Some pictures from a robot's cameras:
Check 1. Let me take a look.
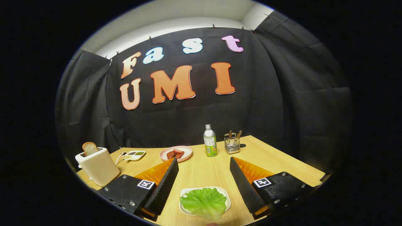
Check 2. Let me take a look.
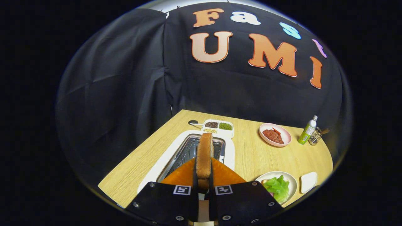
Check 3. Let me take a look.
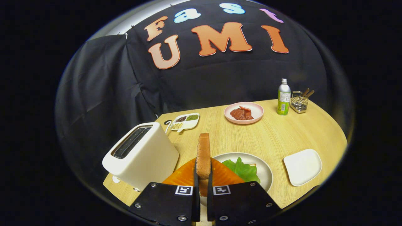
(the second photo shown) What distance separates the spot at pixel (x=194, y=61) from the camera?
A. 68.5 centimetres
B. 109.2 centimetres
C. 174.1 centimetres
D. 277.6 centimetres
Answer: A
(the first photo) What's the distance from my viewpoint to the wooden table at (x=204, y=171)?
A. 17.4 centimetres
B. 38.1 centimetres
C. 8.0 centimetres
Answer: B
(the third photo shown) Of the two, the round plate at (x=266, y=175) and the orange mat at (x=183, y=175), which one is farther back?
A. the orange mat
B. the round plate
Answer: B
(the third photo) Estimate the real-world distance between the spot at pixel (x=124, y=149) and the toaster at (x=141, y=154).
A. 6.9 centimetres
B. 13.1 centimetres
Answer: A
